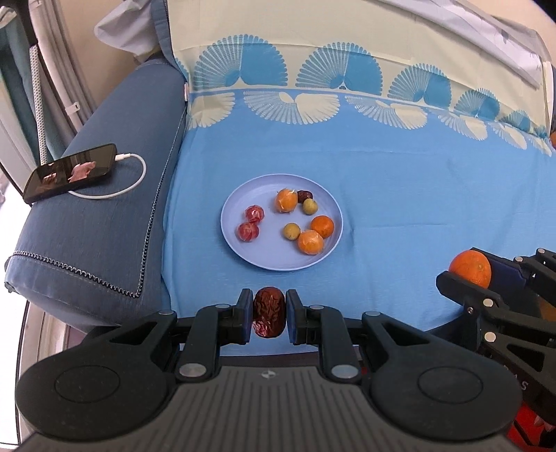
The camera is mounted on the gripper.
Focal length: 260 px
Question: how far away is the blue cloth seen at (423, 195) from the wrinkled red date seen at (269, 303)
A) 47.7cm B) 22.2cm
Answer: A

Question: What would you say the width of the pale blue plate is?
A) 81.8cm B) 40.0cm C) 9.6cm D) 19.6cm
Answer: D

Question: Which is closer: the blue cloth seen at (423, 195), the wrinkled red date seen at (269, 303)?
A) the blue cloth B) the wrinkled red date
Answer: B

